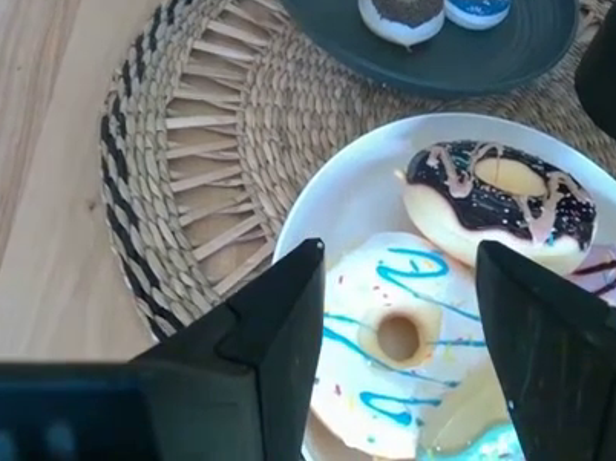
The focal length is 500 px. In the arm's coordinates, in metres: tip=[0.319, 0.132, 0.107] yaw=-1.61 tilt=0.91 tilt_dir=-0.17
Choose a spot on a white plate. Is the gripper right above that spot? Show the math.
White plate: at (322, 225)
Spot straight below the gripper: (351, 353)
Error right in the image ≈ -0.010 m
Error up in the image ≈ 0.058 m
Image right, in the arm's axes = (cos(yaw), sin(yaw)) = (cos(-1.61), sin(-1.61)) = (-0.039, -0.999)
Image up, in the arm's axes = (-sin(yaw), cos(yaw)) = (0.999, -0.039)
Move = error right × image right + error up × image up = -0.010 × (-0.039, -0.999) + 0.058 × (0.999, -0.039) = (0.058, 0.008) m
New position = tip + move = (0.319, 0.132) + (0.058, 0.008) = (0.377, 0.140) m
Length of the move = √(0.058² + 0.008²) = 0.059 m
Lined up (within 0.02 m)? 0.059 ≥ 0.02, so no
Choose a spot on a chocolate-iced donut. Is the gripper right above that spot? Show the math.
Chocolate-iced donut: at (498, 201)
Spot straight below the gripper: (351, 353)
Error right in the image ≈ 0.051 m
Error up in the image ≈ 0.051 m
Image right, in the arm's axes = (cos(yaw), sin(yaw)) = (cos(-1.61), sin(-1.61)) = (-0.039, -0.999)
Image up, in the arm's axes = (-sin(yaw), cos(yaw)) = (0.999, -0.039)
Move = error right × image right + error up × image up = 0.051 × (-0.039, -0.999) + 0.051 × (0.999, -0.039) = (0.049, -0.053) m
New position = tip + move = (0.319, 0.132) + (0.049, -0.053) = (0.368, 0.079) m
Length of the move = √(0.049² + (-0.053)²) = 0.072 m
Lined up (within 0.02 m)? 0.072 ≥ 0.02, so no
